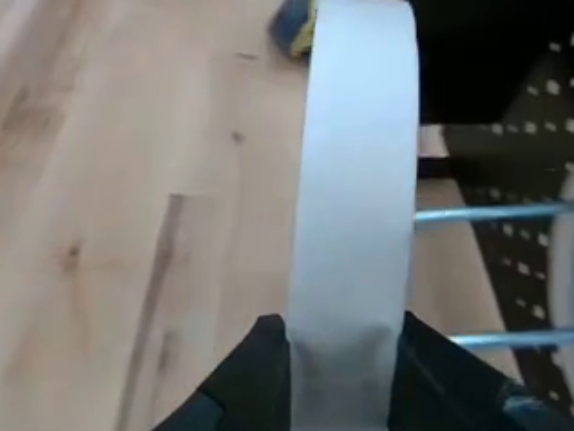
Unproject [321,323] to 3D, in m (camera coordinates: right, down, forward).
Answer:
(0.005, 0.017, 0.093)

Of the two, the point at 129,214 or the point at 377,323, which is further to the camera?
the point at 129,214

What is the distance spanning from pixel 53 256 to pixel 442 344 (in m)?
0.318

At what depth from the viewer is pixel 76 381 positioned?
0.312 m

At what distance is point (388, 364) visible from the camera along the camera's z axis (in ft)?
0.298

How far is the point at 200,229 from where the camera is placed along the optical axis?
1.246 ft

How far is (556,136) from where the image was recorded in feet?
0.889

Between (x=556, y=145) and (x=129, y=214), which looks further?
(x=129, y=214)

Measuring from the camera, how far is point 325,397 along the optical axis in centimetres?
9.5

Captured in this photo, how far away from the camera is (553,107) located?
0.886ft

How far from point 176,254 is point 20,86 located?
8.06 inches

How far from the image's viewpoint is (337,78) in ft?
0.323

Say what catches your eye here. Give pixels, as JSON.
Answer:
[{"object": "wire hook", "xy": [507, 339]}]

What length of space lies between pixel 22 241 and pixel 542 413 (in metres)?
0.355

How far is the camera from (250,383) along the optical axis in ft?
0.244

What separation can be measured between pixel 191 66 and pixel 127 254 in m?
0.188

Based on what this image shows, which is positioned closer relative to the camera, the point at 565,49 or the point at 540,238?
the point at 565,49

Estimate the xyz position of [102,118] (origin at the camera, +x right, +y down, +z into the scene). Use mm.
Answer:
(-138, -72, 436)
